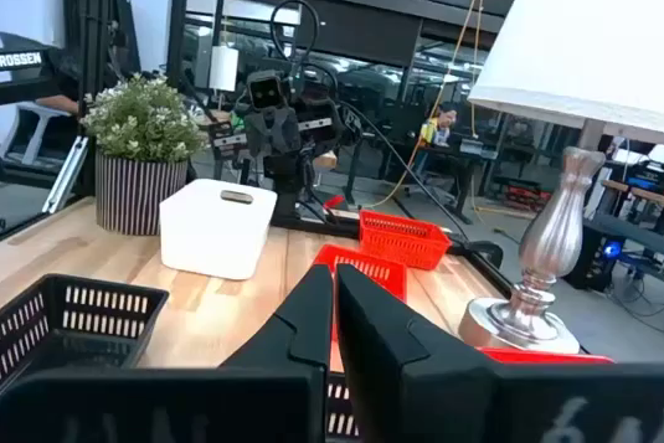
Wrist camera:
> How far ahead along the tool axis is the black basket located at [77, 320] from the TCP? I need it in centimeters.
Around 21.7 cm to go.
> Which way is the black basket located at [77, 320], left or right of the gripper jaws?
Easy: left.
